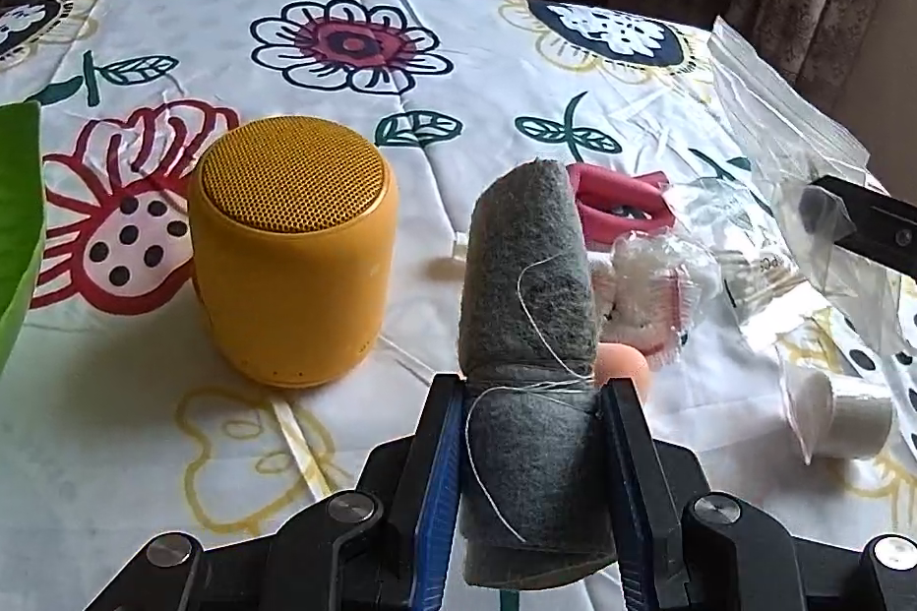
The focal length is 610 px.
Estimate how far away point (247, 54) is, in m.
0.38
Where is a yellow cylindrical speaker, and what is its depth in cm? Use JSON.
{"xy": [289, 201], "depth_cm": 16.7}
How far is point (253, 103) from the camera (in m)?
0.33
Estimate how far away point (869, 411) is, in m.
0.22
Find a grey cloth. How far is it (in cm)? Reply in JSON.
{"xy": [535, 450], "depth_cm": 10.6}
